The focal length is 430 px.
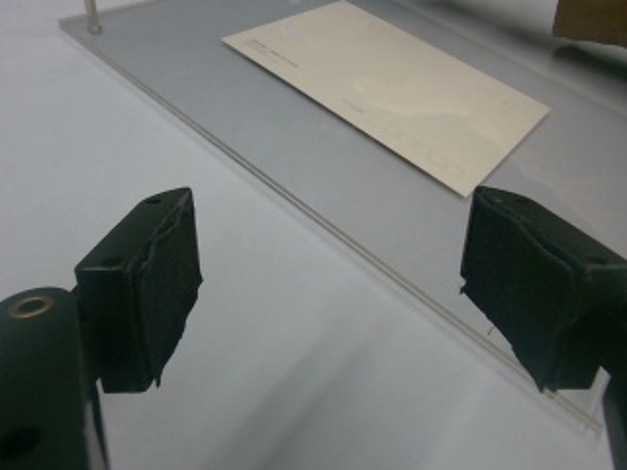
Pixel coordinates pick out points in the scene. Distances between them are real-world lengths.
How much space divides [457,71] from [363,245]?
7.60 inches

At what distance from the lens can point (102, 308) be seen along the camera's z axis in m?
0.072

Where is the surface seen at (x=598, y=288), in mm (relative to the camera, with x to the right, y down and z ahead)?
(49, 9, 73)

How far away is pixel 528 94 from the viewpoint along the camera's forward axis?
30.6cm

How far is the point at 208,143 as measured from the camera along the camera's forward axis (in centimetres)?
21.1

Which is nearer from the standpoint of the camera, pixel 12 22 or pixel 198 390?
pixel 198 390

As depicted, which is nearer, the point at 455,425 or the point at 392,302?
the point at 455,425

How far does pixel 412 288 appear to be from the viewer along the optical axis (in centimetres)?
17.5

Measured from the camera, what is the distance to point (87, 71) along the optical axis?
9.12 inches

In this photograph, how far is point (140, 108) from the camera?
219mm

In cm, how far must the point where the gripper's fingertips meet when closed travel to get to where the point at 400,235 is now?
9.3

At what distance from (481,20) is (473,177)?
0.786ft

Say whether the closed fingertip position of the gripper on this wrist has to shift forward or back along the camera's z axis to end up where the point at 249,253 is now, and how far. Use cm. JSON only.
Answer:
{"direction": "forward", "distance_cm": 6.4}

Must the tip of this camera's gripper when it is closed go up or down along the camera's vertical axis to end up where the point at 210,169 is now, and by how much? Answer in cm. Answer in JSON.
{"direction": "up", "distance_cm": 2.6}

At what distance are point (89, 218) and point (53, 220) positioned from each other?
1.3 cm

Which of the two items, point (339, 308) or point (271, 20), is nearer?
point (339, 308)

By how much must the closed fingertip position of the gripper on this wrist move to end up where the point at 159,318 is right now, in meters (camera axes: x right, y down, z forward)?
(-0.032, 0.021, -0.027)

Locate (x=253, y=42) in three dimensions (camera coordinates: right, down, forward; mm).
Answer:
(-40, -129, 284)

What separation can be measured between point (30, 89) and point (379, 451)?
0.234 m

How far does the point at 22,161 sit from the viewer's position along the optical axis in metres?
0.182

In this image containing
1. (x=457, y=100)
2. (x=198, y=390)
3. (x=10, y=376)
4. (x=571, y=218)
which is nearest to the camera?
(x=10, y=376)

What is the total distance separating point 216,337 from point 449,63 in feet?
0.885

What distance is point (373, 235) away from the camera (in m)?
0.190

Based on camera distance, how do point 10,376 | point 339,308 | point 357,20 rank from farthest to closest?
point 357,20, point 339,308, point 10,376

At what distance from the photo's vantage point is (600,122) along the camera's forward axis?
0.299 meters

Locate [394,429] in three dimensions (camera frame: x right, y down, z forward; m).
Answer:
(0.026, 0.063, 0.137)
